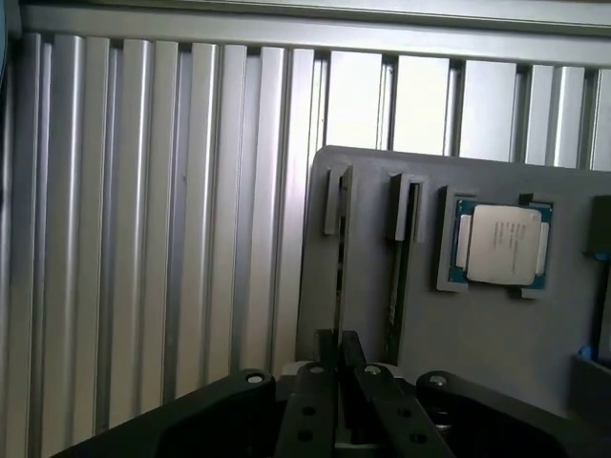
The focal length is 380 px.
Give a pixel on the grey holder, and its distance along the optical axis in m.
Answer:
(477, 344), 0.216 m

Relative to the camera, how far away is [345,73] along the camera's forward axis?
21.9 cm

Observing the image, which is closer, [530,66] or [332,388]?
[332,388]

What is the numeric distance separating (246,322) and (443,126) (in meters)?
0.164

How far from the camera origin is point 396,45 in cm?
21.8

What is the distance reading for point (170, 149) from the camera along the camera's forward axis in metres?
0.220

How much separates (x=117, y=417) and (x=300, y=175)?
0.182 meters

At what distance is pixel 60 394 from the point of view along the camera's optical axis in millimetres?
223

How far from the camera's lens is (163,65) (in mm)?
218

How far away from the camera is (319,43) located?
0.716 ft

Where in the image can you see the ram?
[339,277]

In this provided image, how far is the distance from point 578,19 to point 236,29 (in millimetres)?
199

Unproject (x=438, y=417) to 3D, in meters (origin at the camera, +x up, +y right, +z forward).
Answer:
(-0.048, 0.035, 0.098)

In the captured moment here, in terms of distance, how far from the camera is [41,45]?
0.715 feet

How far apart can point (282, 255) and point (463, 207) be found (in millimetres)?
104

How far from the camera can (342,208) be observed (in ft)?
0.656

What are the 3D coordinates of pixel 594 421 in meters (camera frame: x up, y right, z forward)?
(-0.100, 0.154, 0.198)
